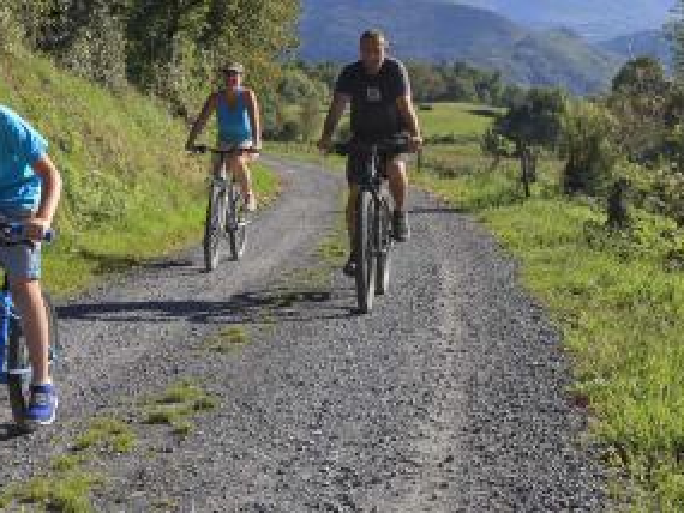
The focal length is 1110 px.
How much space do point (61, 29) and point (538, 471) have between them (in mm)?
20354

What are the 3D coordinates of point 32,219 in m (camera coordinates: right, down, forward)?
(-1.48, -0.18, 5.35)

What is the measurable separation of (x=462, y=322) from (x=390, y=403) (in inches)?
113

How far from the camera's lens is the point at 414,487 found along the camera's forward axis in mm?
5371

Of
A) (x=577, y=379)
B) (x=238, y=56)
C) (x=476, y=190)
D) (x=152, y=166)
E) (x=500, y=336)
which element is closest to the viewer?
(x=577, y=379)

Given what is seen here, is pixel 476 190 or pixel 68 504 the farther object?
pixel 476 190

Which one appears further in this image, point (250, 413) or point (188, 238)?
point (188, 238)

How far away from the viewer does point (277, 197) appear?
86.6 feet

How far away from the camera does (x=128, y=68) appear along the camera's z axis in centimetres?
2936

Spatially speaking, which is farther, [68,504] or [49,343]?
[49,343]

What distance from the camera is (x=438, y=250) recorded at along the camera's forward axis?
1520 centimetres

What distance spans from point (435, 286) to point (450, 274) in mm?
1002

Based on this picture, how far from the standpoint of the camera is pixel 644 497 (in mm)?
5008

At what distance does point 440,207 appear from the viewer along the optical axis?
24.7 m

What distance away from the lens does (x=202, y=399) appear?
22.7 ft

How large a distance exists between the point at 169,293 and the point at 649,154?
44.8 metres

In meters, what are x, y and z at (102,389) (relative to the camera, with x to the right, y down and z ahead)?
(-1.57, 0.87, 7.28)

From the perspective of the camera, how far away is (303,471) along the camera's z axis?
562cm

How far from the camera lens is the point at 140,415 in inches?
260

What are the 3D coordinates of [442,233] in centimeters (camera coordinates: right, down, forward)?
(162, -37, 1778)

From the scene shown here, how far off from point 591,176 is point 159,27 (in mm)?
12437

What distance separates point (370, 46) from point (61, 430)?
534 cm

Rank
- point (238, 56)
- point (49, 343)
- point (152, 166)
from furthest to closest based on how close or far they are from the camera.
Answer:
point (238, 56) → point (152, 166) → point (49, 343)
